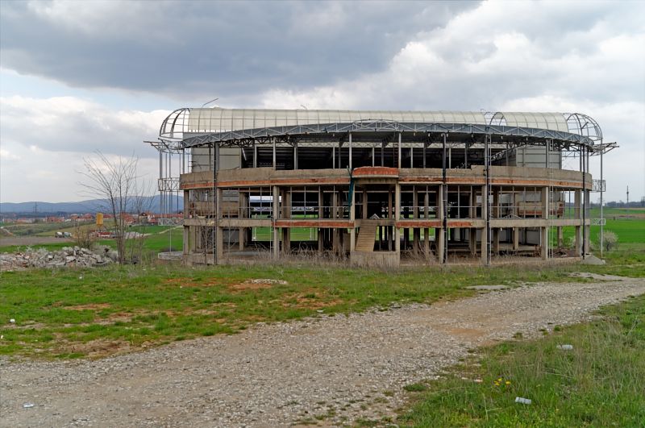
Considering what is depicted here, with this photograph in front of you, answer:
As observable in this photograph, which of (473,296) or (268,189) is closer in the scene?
(473,296)

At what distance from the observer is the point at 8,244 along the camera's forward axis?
4797cm

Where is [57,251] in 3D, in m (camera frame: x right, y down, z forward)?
(-20.65, 2.89, 33.09)

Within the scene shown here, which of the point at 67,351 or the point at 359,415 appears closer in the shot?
the point at 359,415

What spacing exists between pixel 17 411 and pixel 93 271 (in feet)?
56.9

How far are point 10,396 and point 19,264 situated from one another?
2403 cm

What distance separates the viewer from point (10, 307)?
14344mm

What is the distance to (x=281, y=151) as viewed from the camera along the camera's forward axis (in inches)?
1634

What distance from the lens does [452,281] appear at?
20.6 meters

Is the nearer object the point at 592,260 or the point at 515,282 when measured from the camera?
the point at 515,282

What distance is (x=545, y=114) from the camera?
4169 centimetres

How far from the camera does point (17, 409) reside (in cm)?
733

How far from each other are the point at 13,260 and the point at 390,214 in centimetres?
2663

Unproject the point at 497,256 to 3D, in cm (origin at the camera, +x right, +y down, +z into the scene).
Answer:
(1305, 319, 3173)

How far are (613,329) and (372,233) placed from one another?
62.0 feet

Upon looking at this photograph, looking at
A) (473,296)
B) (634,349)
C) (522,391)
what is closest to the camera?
(522,391)

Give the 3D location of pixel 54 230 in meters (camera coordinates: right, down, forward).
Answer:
(-49.66, 3.14, 78.62)

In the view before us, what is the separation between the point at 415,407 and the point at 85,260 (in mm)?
29565

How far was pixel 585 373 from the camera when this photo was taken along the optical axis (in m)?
8.41

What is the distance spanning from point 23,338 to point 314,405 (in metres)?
8.66

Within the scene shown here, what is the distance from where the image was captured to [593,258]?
102 feet

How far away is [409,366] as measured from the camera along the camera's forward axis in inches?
369

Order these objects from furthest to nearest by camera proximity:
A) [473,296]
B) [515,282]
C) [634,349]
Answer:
[515,282]
[473,296]
[634,349]
